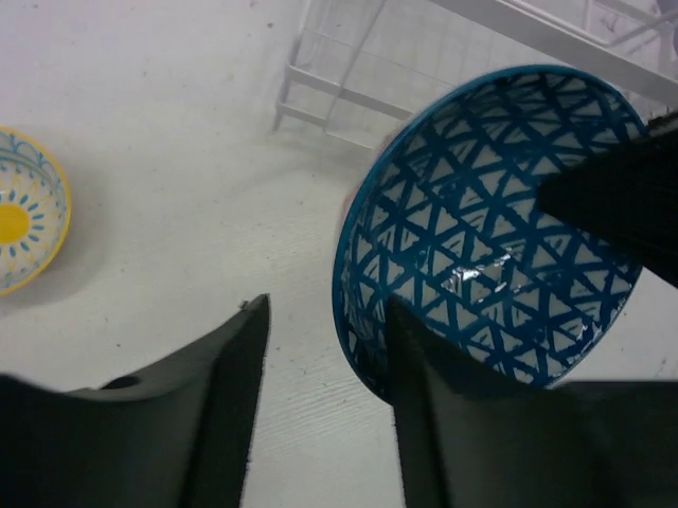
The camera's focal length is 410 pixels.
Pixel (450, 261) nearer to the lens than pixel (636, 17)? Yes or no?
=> yes
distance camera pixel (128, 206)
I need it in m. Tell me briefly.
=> Measured from the camera, pixel (128, 206) is 0.346 metres away.
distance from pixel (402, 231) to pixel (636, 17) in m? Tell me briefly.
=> The vector from pixel (402, 231) to pixel (636, 17) has a length of 0.615 metres.
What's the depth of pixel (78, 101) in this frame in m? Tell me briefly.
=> Pixel (78, 101) is at a depth of 0.348 metres.
